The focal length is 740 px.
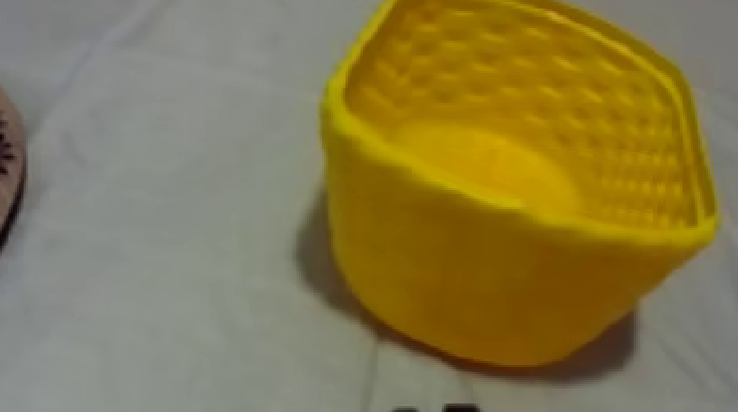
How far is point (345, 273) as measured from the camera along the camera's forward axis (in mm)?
344

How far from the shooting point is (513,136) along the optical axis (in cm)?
47.4

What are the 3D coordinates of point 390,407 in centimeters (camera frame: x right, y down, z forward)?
(0.9, 8.8, 31.1)

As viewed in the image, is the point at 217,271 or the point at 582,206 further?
the point at 582,206

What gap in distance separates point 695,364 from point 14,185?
0.378m

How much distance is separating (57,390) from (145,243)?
0.094 m

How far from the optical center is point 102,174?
1.274 feet

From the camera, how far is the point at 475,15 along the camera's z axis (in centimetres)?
43.1

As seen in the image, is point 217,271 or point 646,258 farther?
point 217,271

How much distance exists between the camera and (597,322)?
0.312m

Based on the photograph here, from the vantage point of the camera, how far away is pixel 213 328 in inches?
12.87

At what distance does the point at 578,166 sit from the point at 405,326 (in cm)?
18.8

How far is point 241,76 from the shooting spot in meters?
0.482

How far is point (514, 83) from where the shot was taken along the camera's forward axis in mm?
459

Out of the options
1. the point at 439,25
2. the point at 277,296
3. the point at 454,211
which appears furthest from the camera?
the point at 439,25

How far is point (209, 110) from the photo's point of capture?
0.449 meters

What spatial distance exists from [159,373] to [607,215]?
0.262m

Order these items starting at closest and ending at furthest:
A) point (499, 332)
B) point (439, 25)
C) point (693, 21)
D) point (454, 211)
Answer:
point (454, 211) < point (499, 332) < point (439, 25) < point (693, 21)

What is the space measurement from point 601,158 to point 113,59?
32.9 cm

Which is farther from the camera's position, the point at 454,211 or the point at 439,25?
the point at 439,25

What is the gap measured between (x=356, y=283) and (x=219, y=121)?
162 mm

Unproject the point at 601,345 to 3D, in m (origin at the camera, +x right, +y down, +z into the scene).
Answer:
(0.120, 0.072, 0.362)

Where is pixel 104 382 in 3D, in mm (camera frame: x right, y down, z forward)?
(-115, 73, 293)
